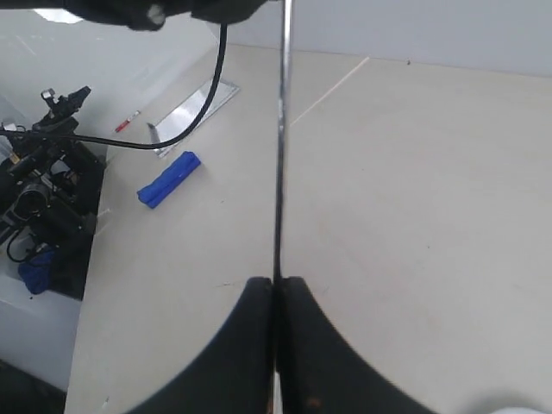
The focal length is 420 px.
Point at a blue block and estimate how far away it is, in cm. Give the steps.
Position in the image: (169, 178)
Opposite edges: (142, 203), (196, 156)
Size in the image = √((196 − 142)² + (203 − 156)²) = 72 px
Real size ≈ 14.9 cm
Depth = focal length × real size / size in the image = 420 × 14.9 / 72 = 86.9 cm
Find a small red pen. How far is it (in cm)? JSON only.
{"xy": [128, 121], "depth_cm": 189.8}
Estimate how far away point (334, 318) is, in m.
0.392
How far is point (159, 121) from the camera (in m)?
1.509
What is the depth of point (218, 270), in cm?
56.9
